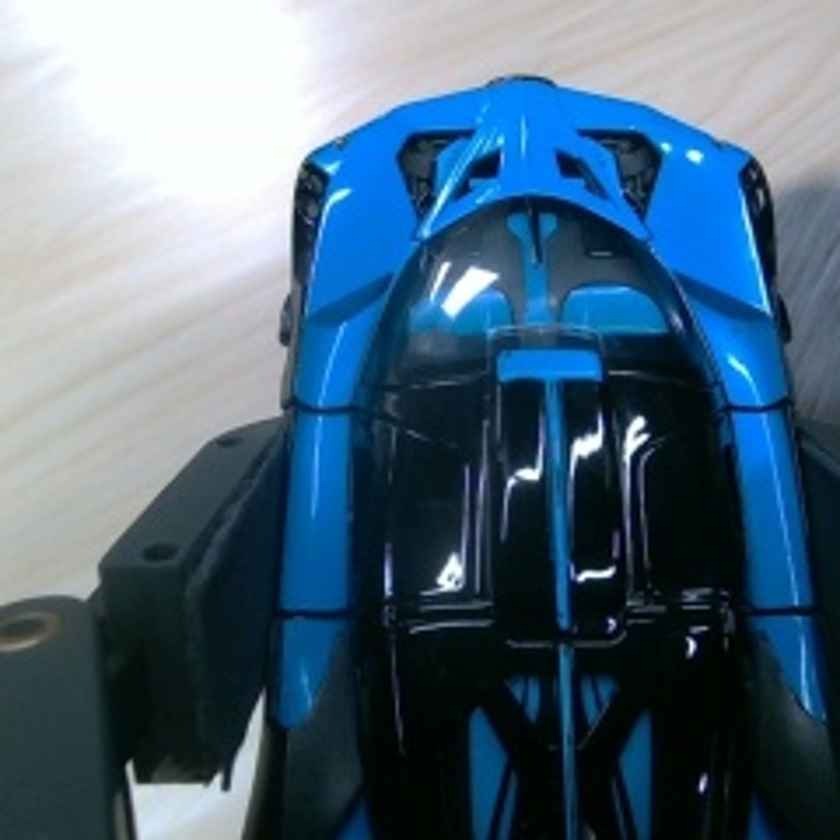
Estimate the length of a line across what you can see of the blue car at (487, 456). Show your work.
Physical span ~ 5.5 cm
Opposite edges: (292, 456), (796, 456)
Apparent span = 796 - 292 = 504 px
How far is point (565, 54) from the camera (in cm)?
29.1
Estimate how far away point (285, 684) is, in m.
0.077
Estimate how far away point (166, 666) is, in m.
0.065
